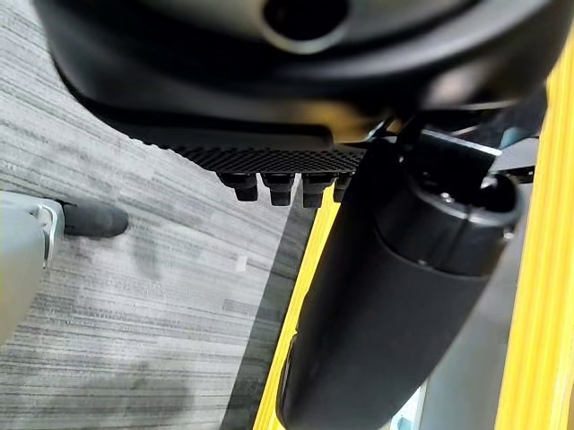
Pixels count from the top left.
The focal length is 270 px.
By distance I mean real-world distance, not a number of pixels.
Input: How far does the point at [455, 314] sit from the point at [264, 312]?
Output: approximately 0.679 m
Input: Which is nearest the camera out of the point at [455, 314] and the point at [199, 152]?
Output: the point at [455, 314]
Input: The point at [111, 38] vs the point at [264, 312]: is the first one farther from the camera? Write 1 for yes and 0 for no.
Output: 0
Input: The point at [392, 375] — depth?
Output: approximately 0.072 m
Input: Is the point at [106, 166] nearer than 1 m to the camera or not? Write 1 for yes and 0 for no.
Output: 1
